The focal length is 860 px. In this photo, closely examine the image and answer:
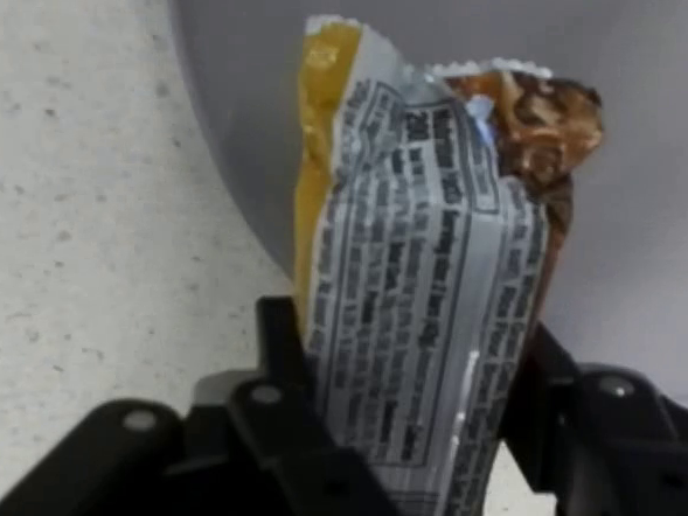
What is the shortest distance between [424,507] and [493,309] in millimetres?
44

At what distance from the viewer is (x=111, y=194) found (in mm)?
194

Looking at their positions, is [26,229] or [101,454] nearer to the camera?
[101,454]

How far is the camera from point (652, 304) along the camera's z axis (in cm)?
24.1

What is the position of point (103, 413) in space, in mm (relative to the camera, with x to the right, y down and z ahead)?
(-34, 22, 118)

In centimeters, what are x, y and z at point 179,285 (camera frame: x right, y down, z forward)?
(-4.1, 0.7, 21.2)

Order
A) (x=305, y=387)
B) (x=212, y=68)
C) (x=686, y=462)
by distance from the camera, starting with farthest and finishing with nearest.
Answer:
(x=212, y=68)
(x=305, y=387)
(x=686, y=462)

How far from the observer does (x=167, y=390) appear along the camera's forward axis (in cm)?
22.8

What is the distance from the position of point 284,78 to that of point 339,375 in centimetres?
6.9

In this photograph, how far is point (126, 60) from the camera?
0.586ft

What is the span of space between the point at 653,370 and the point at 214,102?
150 millimetres

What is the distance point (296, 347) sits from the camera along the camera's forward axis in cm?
14.6

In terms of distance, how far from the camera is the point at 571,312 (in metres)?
0.24

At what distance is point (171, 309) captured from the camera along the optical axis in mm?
215

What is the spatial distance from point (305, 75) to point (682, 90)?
109 mm

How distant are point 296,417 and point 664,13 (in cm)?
13.1

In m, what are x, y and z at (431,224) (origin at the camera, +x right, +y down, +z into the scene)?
(0.012, -0.005, 0.128)

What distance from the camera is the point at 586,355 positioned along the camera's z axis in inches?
9.70

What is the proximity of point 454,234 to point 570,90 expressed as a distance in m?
0.03

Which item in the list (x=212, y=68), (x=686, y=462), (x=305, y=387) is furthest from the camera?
(x=212, y=68)

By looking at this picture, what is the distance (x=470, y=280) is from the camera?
13.3 cm

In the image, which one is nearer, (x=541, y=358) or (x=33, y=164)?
(x=541, y=358)

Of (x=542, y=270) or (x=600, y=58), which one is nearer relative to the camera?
(x=542, y=270)
